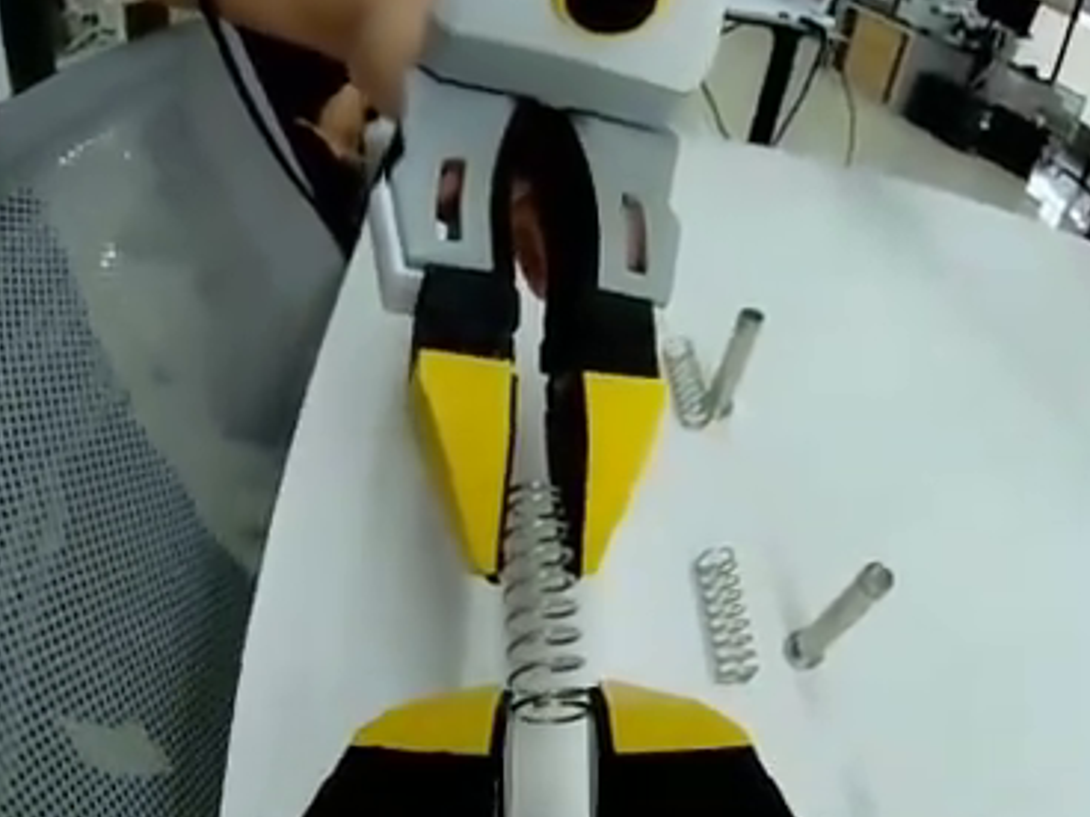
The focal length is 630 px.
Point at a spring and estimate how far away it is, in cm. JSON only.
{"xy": [540, 581], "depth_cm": 12.9}
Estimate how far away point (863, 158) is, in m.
3.00
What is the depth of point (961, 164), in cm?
350.8
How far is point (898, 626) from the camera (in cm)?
22.1
